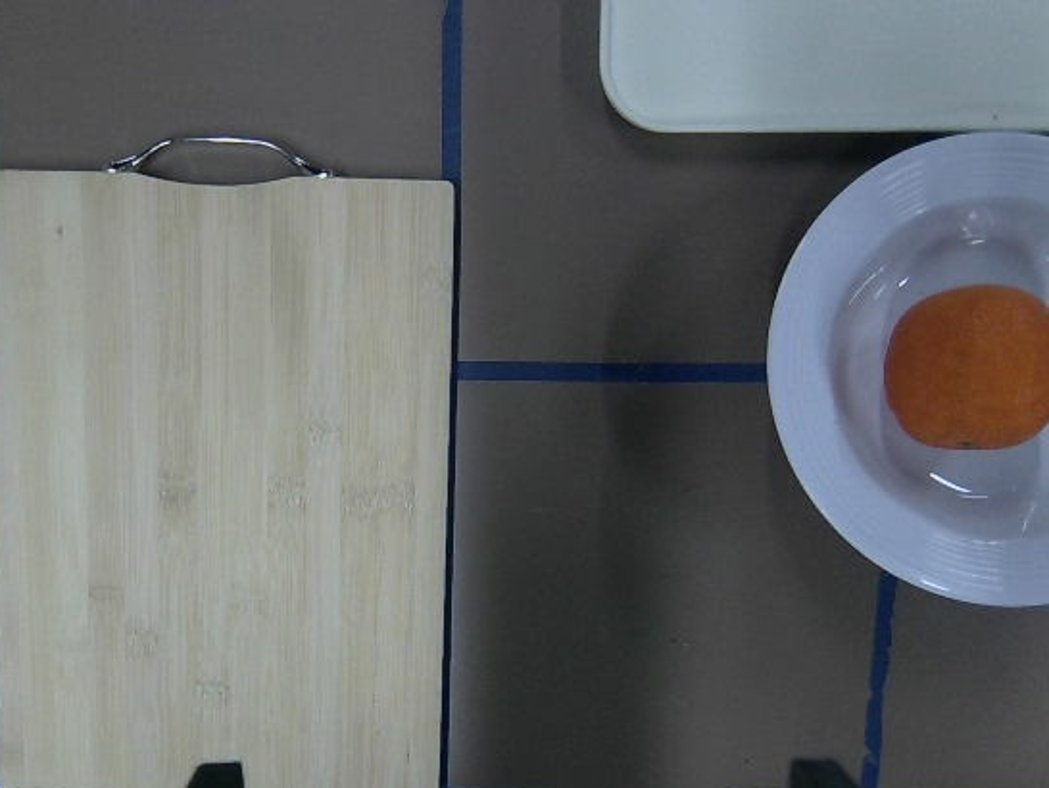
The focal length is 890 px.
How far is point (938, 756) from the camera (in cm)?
49.7
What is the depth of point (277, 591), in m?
0.478
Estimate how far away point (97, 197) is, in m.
0.451
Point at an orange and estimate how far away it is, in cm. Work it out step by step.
Location: (965, 369)
Edge pixels: (966, 287), (966, 448)
Span in pixels = 448 − 287 = 161 px
Real span ≈ 7.9 cm
Distance = focal length × real span / span in pixels = 890 × 7.9 / 161 = 43.7 cm
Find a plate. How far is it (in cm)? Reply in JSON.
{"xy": [953, 212], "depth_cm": 43.2}
